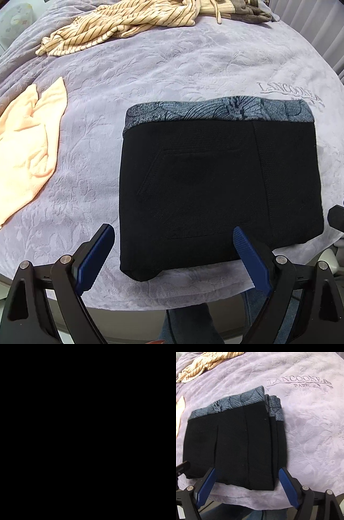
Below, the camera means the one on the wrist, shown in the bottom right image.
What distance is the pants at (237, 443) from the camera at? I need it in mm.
I'd say 182 millimetres.
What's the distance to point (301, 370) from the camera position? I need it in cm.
Maybe 27.6 centimetres.
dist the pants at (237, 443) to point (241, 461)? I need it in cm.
Looks like 3.7 centimetres.
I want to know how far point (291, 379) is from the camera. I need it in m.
Estimated at 0.277 metres.
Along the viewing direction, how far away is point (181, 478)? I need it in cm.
Close to 25.0 centimetres.
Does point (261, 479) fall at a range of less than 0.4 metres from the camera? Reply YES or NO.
YES
